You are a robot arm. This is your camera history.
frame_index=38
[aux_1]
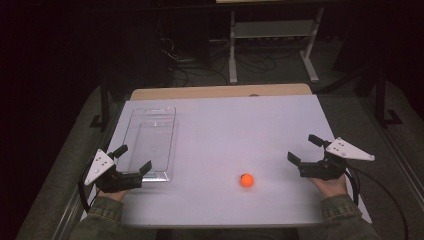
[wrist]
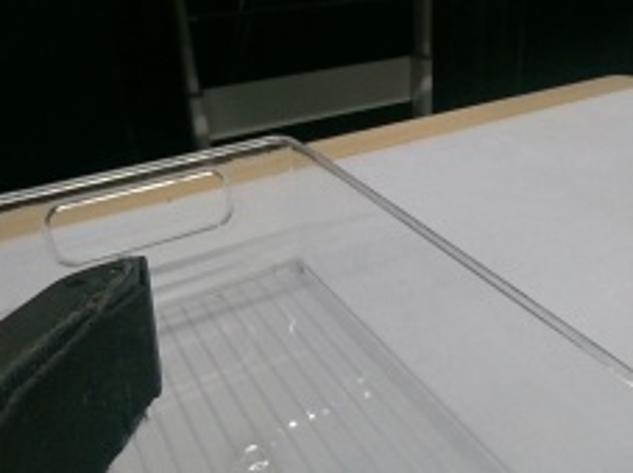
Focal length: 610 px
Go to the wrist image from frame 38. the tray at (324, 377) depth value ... 0.277 m.
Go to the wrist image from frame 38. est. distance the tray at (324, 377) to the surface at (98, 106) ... 1.277 m.
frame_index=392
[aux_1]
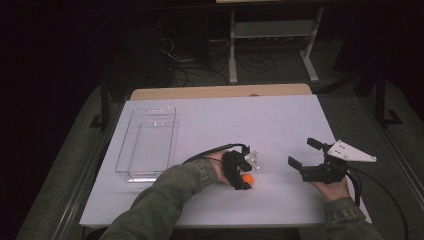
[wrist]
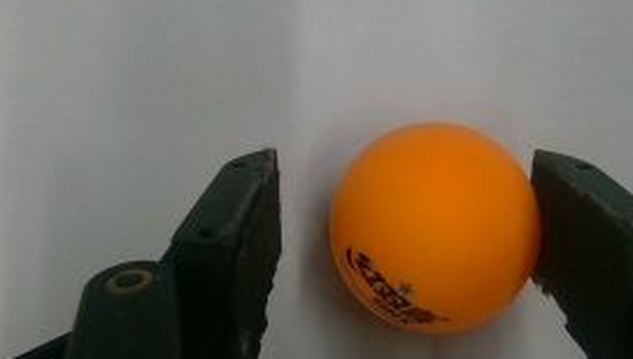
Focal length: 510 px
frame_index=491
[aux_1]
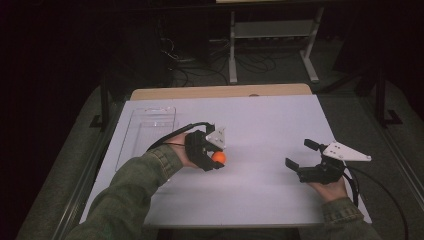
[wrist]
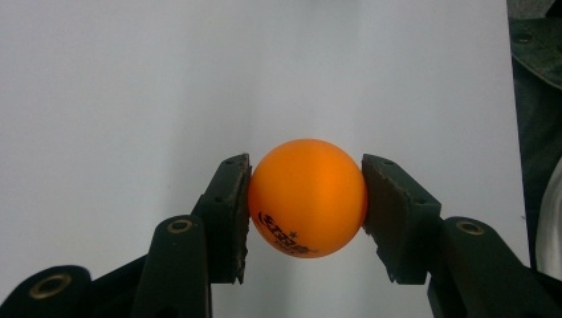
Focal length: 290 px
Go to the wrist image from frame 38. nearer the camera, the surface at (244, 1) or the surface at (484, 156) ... The surface at (484, 156).
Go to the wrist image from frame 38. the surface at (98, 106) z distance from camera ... 1.408 m.
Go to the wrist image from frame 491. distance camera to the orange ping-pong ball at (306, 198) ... 0.074 m.
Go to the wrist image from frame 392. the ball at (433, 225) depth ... 0.083 m.
